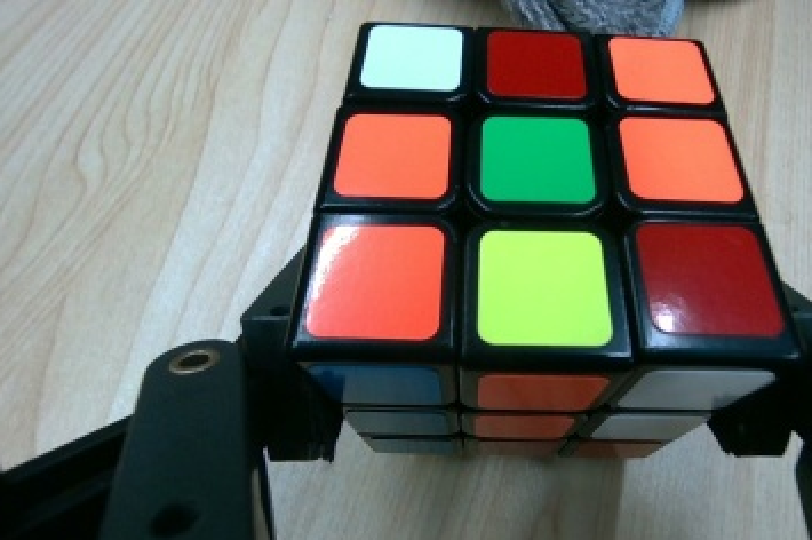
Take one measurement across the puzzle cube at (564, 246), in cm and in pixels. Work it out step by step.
Physical size ~ 6.4 cm
Edge pixels: (310, 234), (772, 257)
Size in pixels = sqrt((772 - 310)**2 + (257 - 234)**2) = 463 px
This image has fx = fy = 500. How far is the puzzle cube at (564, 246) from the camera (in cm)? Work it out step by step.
Depth = focal length * physical size / size in pixels = 500 * 6.4 / 463 = 6.9 cm
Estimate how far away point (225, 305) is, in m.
0.13
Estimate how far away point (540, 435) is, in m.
0.09
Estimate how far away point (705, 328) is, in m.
0.06
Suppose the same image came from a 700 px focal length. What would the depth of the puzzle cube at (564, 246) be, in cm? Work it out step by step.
Depth = focal length * physical size / size in pixels = 700 * 6.4 / 463 = 9.7 cm
